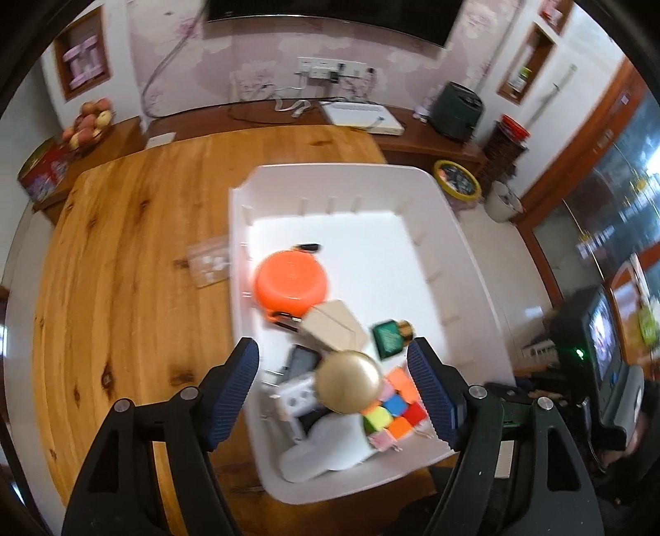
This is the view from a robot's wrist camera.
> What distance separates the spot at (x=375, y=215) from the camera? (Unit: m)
0.357
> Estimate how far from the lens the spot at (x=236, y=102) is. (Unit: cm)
93.9
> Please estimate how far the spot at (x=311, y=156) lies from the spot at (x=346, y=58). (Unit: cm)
92.7
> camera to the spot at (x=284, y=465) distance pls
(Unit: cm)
16.0
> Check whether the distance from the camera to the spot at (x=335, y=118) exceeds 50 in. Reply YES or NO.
NO
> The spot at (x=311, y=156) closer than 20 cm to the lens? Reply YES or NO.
NO
